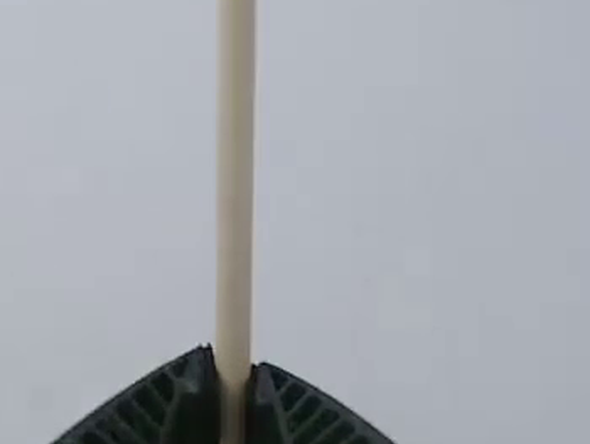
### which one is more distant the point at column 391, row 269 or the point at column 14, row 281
The point at column 14, row 281.

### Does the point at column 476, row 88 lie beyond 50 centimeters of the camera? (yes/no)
No.

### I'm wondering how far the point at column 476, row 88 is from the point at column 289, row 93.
9.7 centimeters.

